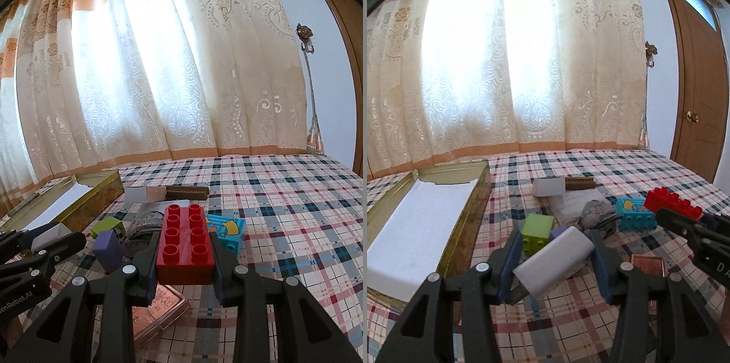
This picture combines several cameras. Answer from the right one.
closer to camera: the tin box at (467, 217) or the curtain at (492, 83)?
tin box
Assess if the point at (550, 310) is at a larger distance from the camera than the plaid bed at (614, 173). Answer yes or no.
No.
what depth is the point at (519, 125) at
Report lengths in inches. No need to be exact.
19
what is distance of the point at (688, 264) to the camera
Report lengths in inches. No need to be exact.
6
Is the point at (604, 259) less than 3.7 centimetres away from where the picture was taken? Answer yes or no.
No.
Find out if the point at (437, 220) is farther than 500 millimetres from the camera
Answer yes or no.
No.
